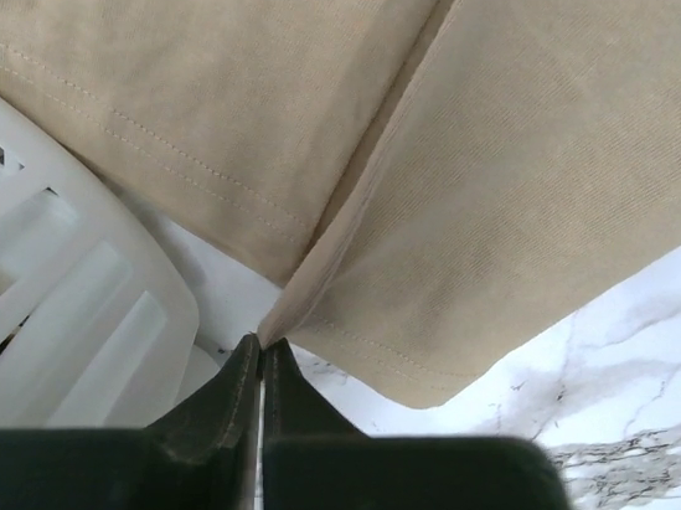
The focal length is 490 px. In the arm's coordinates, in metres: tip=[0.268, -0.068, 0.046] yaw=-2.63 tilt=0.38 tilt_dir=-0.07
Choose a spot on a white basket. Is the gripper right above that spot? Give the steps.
White basket: at (20, 223)
Going straight down, the gripper lands at: (297, 286)
Gap right in the image ~ -0.090 m
Gap up in the image ~ 0.024 m
Image right, in the arm's axes = (cos(yaw), sin(yaw)) = (cos(-2.63), sin(-2.63)) = (-0.872, -0.490)
Image up, in the arm's axes = (-sin(yaw), cos(yaw)) = (0.490, -0.872)
Move = gap right * image right + gap up * image up = -0.090 * (-0.872, -0.490) + 0.024 * (0.490, -0.872) = (0.090, 0.023) m
Target = tip + move = (0.268, -0.068) + (0.090, 0.023) = (0.358, -0.045) m
Length of the move = sqrt(0.090**2 + 0.023**2) = 0.093 m
Lined up (within 0.02 m)? 0.093 >= 0.02, so no
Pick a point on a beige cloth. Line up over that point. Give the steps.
Beige cloth: at (459, 145)
Going straight down, the gripper lands at: (297, 286)
Gap right in the image ~ 0.043 m
Gap up in the image ~ 0.057 m
Image right, in the arm's axes = (cos(yaw), sin(yaw)) = (cos(-2.63), sin(-2.63)) = (-0.872, -0.490)
Image up, in the arm's axes = (-sin(yaw), cos(yaw)) = (0.490, -0.872)
Move = gap right * image right + gap up * image up = 0.043 * (-0.872, -0.490) + 0.057 * (0.490, -0.872) = (-0.010, -0.071) m
Target = tip + move = (0.268, -0.068) + (-0.010, -0.071) = (0.258, -0.139) m
Length of the move = sqrt((-0.010)**2 + (-0.071)**2) = 0.072 m
Lined up before the move (within 0.02 m)? 0.072 >= 0.02, so no
